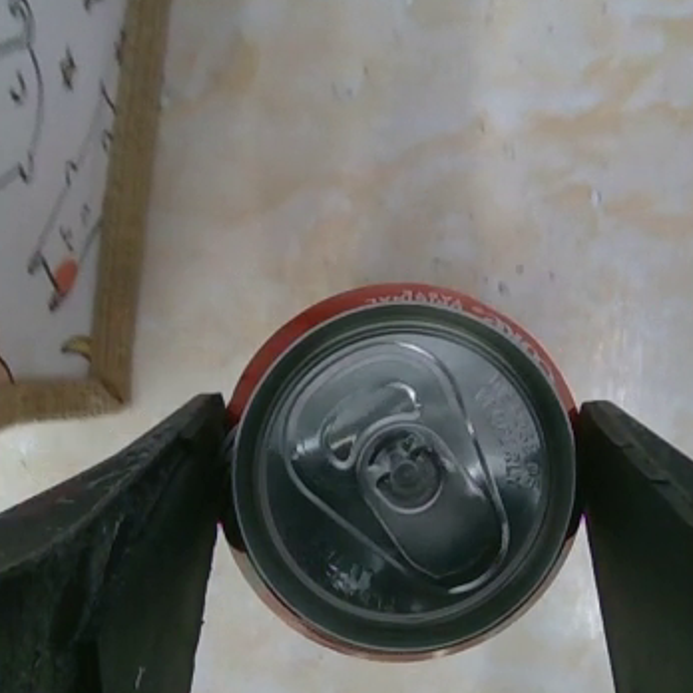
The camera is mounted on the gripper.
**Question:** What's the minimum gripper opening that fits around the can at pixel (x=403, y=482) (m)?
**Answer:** 0.056 metres.

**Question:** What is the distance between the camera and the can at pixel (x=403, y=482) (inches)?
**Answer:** 5.0 inches.

